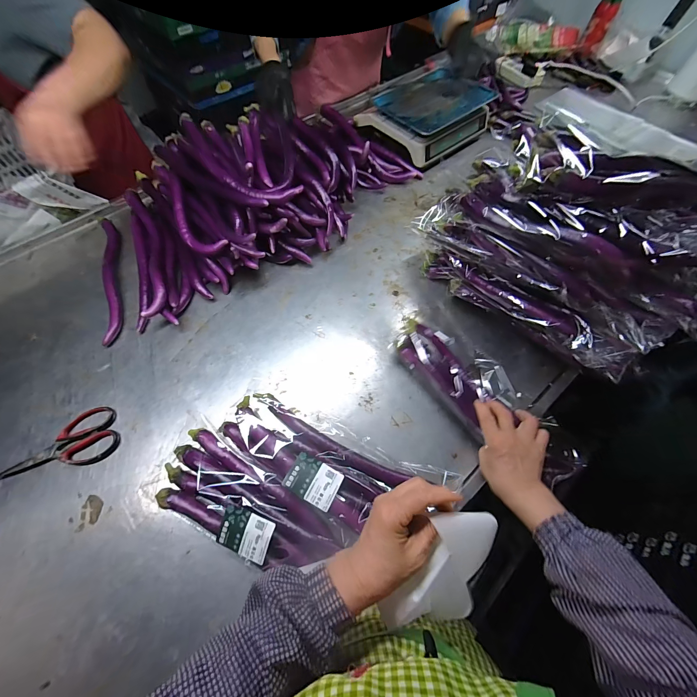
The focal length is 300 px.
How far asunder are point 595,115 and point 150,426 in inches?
69.90

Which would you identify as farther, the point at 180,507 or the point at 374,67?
the point at 374,67

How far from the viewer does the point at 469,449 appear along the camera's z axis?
53.7 cm

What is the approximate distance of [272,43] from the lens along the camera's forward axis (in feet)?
2.681

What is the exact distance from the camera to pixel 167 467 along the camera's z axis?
0.503 metres

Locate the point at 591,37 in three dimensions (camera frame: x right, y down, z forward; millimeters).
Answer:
(974, -1247, 1192)

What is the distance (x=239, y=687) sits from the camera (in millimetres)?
240

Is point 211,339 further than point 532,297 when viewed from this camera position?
Yes

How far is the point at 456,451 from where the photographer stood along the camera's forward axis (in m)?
0.538

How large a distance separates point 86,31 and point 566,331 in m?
1.123

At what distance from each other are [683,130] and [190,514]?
1927mm

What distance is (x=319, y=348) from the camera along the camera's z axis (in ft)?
2.076

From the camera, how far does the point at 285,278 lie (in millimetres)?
725

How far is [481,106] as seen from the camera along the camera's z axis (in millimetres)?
899

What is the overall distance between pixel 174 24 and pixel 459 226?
1530mm

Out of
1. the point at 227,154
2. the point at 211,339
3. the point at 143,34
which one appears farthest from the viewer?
the point at 143,34

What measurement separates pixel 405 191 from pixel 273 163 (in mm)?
378

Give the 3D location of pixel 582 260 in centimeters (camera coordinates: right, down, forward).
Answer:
(35.8, -13.5, 45.4)

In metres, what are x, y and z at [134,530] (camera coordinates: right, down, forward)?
(-0.342, 0.292, 0.477)

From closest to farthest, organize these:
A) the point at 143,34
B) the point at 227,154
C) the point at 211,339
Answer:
the point at 211,339
the point at 227,154
the point at 143,34

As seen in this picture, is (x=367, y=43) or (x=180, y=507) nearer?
(x=180, y=507)

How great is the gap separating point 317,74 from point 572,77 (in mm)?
1014

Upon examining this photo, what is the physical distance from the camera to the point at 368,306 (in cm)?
68.1
